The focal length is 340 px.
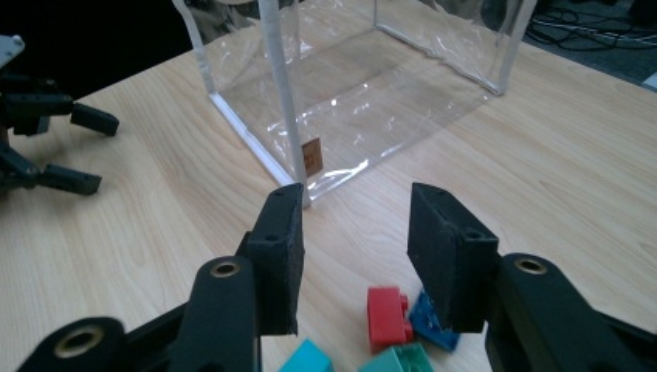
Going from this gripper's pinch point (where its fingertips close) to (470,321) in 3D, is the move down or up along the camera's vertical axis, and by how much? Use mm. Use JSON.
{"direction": "down", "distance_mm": 25}

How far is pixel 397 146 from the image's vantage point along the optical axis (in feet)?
1.03

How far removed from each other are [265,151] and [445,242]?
0.26 meters

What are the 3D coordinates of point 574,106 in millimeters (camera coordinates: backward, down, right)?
(-330, -79, 243)

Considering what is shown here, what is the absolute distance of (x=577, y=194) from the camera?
0.876 ft

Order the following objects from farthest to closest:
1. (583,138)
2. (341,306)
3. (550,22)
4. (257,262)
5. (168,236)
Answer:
(550,22)
(583,138)
(168,236)
(341,306)
(257,262)

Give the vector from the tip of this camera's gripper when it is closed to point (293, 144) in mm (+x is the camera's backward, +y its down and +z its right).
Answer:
(-133, -36, -34)

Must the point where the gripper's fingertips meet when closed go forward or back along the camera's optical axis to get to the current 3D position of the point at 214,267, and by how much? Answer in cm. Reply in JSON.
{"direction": "back", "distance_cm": 4.3}

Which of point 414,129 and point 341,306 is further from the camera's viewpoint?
point 414,129

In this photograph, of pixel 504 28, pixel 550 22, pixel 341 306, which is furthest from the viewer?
pixel 550 22

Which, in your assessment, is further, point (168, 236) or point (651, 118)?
point (651, 118)

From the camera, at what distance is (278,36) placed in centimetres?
19.3

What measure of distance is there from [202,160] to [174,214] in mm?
62

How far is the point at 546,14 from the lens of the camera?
65.43 inches

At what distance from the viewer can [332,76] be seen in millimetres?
390

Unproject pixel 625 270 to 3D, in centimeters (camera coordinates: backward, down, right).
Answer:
(-22.7, 5.7, 20.2)

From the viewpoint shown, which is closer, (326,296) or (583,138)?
(326,296)

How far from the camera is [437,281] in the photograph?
8.2 cm

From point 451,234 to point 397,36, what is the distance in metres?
0.42

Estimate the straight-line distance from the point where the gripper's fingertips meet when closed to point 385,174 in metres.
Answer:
0.19

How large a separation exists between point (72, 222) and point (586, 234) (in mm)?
414

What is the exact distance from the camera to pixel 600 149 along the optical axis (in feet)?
0.96

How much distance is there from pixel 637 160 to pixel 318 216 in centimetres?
27.4

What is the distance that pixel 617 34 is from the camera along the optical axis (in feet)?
4.97

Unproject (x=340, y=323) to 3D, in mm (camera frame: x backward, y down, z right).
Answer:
(-221, 90, 8)

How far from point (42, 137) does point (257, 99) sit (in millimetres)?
236

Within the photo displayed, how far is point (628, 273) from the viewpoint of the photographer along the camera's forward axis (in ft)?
0.74
